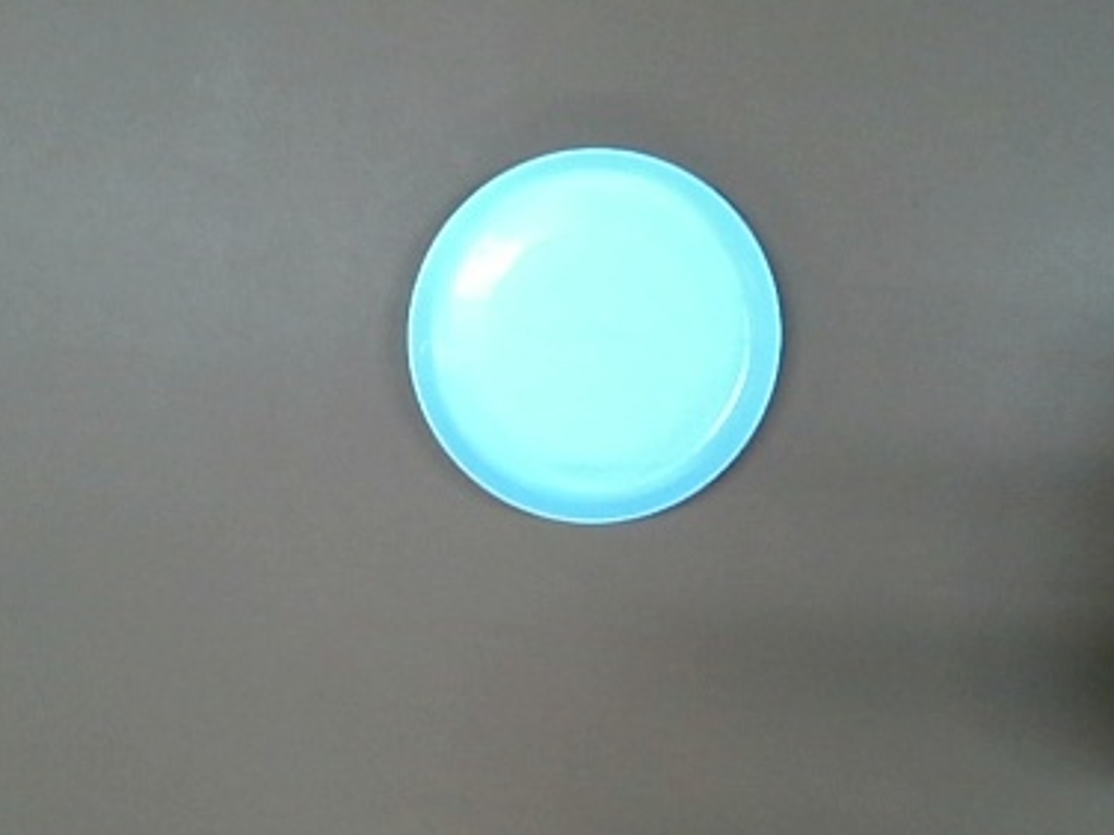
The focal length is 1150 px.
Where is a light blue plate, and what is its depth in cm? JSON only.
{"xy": [594, 303], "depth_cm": 58.0}
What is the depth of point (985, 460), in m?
0.582
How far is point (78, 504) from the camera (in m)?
0.625
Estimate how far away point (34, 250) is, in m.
0.607
